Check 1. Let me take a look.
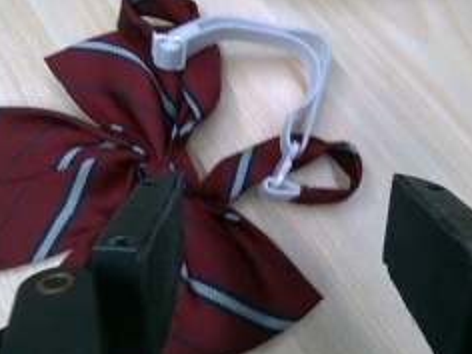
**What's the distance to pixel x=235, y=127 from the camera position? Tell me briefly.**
Approximately 17.1 cm.

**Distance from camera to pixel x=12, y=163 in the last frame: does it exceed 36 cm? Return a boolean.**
false

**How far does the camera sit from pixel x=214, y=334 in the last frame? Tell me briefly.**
Close to 14.1 cm.

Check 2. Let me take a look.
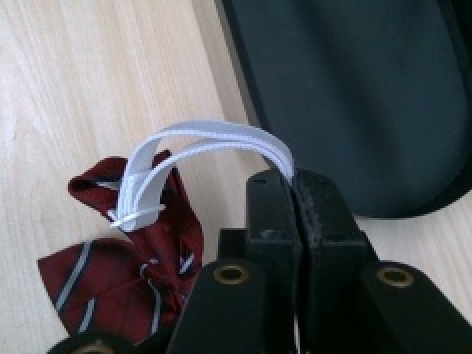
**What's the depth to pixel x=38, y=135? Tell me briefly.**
Roughly 24.8 cm from the viewpoint.

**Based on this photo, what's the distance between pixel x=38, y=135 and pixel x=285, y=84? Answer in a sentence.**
I'd say 14.7 cm.

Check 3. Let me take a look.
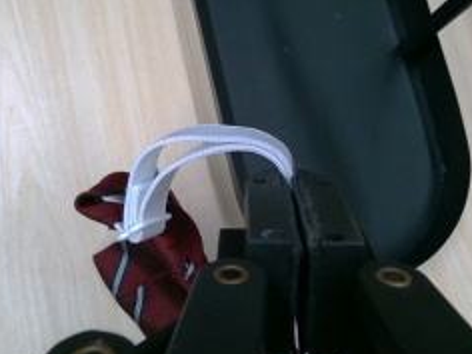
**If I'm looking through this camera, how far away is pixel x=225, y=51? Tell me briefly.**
Roughly 29.9 cm from the viewpoint.

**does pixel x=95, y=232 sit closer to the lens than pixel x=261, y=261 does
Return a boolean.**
false

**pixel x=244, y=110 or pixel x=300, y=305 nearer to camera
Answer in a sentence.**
Pixel x=300, y=305 sits closer.

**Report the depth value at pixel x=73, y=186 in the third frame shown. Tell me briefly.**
Approximately 27.7 cm.

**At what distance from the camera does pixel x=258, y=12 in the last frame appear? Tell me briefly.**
About 30.5 cm from the camera.

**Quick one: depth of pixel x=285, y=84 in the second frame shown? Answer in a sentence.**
I'd estimate 26.4 cm.

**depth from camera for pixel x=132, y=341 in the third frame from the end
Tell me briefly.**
Roughly 7.2 cm from the viewpoint.

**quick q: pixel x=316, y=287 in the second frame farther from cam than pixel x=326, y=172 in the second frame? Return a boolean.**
false

